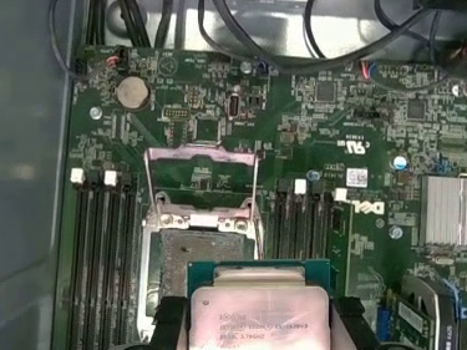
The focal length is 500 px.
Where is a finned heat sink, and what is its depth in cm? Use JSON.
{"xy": [457, 211], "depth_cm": 30.0}
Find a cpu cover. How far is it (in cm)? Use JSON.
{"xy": [201, 182], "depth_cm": 31.3}
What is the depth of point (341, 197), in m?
0.290
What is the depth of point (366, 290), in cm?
30.7
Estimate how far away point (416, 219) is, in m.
0.309
